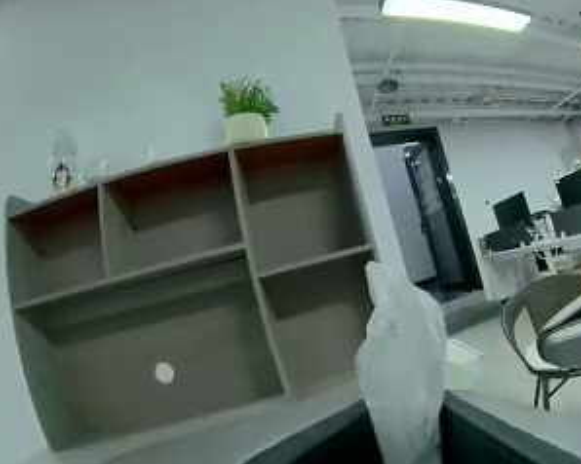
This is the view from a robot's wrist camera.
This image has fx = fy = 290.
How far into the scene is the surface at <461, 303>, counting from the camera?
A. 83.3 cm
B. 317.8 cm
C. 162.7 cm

B. 317.8 cm

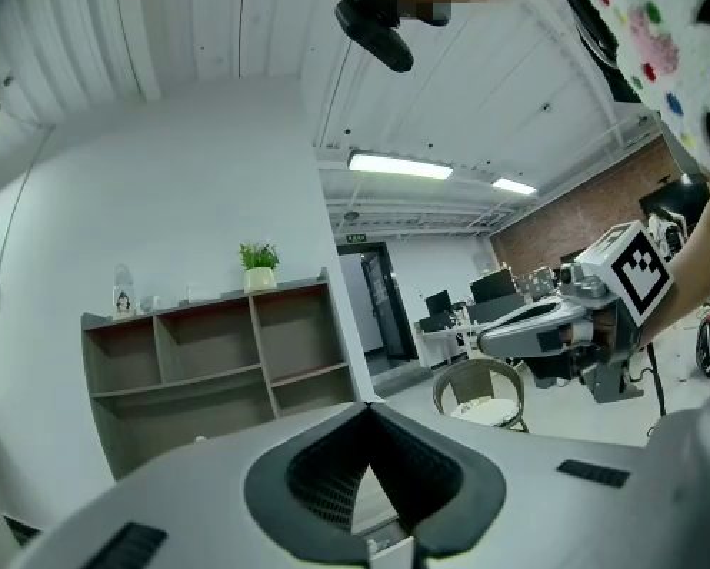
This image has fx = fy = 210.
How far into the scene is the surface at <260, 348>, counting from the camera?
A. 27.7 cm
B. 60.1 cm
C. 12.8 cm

B. 60.1 cm

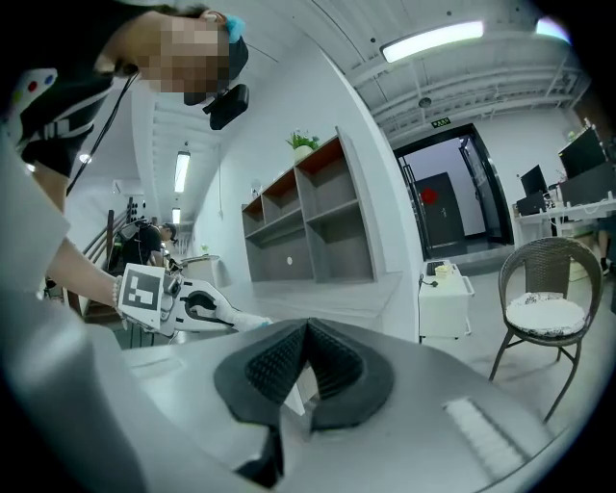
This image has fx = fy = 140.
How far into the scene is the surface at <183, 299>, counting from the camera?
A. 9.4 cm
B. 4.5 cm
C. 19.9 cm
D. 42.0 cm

C. 19.9 cm

